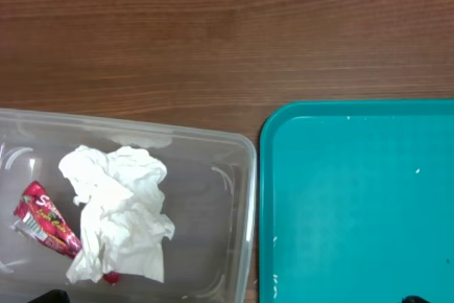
In order to be centred horizontally, the teal tray at column 403, row 215 would have to be shifted to the left.
The red wrapper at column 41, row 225, as compared with the teal tray at column 403, row 215, is found further to the left in the image.
To reach the teal tray at column 403, row 215, the tissue would have to move horizontally in the image, toward the right.
Vertical direction in the photo, the red wrapper to the tissue: up.
